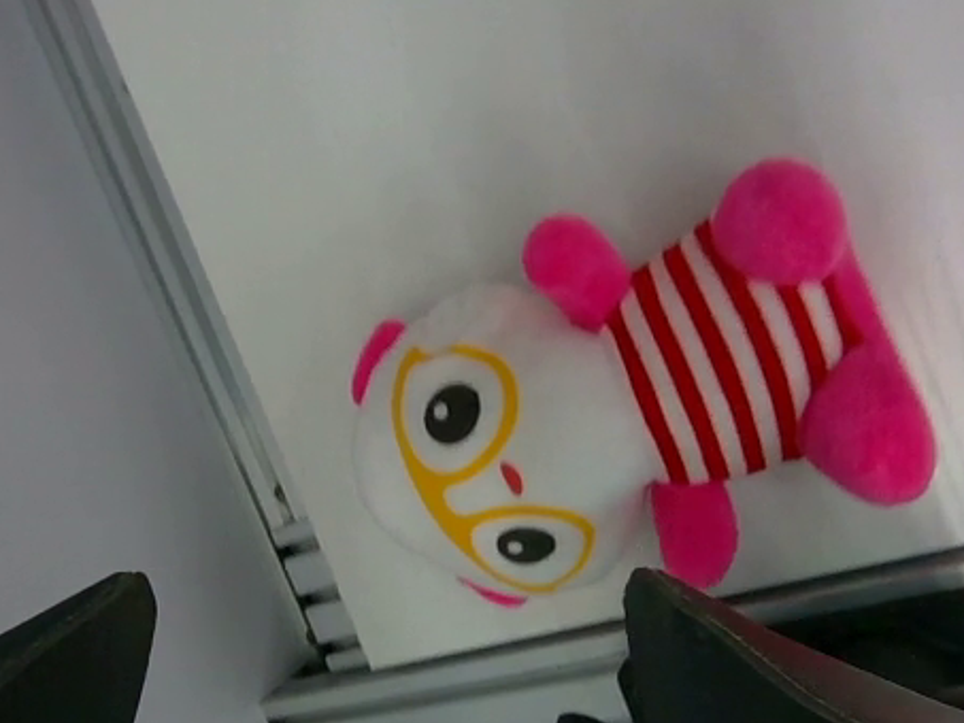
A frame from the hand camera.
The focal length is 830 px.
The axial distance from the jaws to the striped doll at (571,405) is 110mm.
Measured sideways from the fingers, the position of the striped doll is 58mm to the right.
